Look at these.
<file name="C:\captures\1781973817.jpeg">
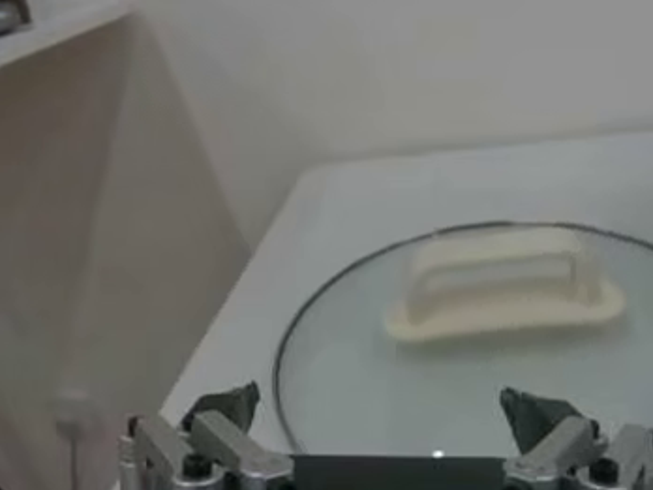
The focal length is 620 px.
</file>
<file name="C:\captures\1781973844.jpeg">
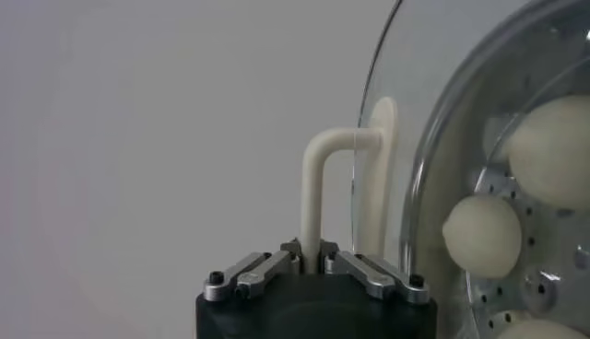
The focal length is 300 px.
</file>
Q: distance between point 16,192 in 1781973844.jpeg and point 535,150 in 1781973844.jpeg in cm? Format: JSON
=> {"answer_cm": 71.3}
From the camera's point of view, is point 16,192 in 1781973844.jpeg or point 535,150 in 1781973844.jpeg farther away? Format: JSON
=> {"answer": "point 16,192 in 1781973844.jpeg"}
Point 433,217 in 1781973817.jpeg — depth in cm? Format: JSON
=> {"answer_cm": 53.0}
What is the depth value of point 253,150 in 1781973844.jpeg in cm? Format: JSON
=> {"answer_cm": 50.4}
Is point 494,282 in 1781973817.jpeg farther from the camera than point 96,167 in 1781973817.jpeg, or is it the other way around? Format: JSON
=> {"answer": "point 96,167 in 1781973817.jpeg"}
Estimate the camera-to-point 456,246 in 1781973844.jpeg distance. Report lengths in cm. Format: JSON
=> {"answer_cm": 25.8}
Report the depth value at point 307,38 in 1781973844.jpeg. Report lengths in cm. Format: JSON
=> {"answer_cm": 48.2}
